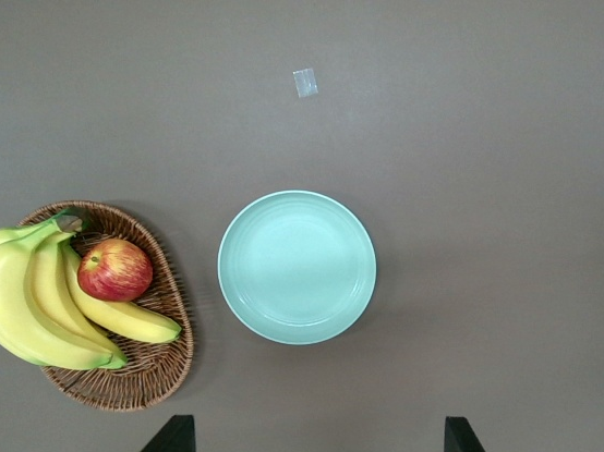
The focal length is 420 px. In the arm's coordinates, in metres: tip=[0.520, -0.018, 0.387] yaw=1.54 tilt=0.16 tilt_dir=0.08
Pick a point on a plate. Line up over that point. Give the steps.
Plate: at (297, 258)
Spot straight below the gripper: (334, 241)
Error right in the picture: about -0.049 m
Error up in the picture: about -0.023 m
Picture right, in the arm's axes = (cos(yaw), sin(yaw)) = (cos(1.54), sin(1.54)) = (0.031, 1.000)
Picture up, in the arm's axes = (-sin(yaw), cos(yaw)) = (-1.000, 0.031)
Move = error right * picture right + error up * picture up = -0.049 * (0.031, 1.000) + (-0.023) * (-1.000, 0.031) = (0.021, -0.050) m
New position = tip + move = (0.520, -0.018) + (0.021, -0.050) = (0.541, -0.068) m
Distance to move = sqrt(0.021^2 + (-0.050)^2) = 0.054 m
Lined up already (within 0.02 m)? 0.054 >= 0.02, so no
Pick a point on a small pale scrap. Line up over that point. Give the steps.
Small pale scrap: at (306, 87)
Spot straight below the gripper: (334, 241)
Error right in the picture: about -0.028 m
Error up in the picture: about 0.186 m
Picture right, in the arm's axes = (cos(yaw), sin(yaw)) = (cos(1.54), sin(1.54)) = (0.031, 1.000)
Picture up, in the arm's axes = (-sin(yaw), cos(yaw)) = (-1.000, 0.031)
Move = error right * picture right + error up * picture up = -0.028 * (0.031, 1.000) + 0.186 * (-1.000, 0.031) = (-0.187, -0.022) m
New position = tip + move = (0.520, -0.018) + (-0.187, -0.022) = (0.333, -0.040) m
Distance to move = sqrt((-0.187)^2 + (-0.022)^2) = 0.188 m
Lined up already (within 0.02 m)? 0.188 >= 0.02, so no
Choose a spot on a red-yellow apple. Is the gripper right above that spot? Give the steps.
Red-yellow apple: at (116, 272)
Spot straight below the gripper: (334, 241)
Error right in the picture: about -0.247 m
Error up in the picture: about -0.017 m
Picture right, in the arm's axes = (cos(yaw), sin(yaw)) = (cos(1.54), sin(1.54)) = (0.031, 1.000)
Picture up, in the arm's axes = (-sin(yaw), cos(yaw)) = (-1.000, 0.031)
Move = error right * picture right + error up * picture up = -0.247 * (0.031, 1.000) + (-0.017) * (-1.000, 0.031) = (0.009, -0.248) m
New position = tip + move = (0.520, -0.018) + (0.009, -0.248) = (0.529, -0.266) m
Distance to move = sqrt(0.009^2 + (-0.248)^2) = 0.248 m
Lined up (within 0.02 m)? 0.248 >= 0.02, so no
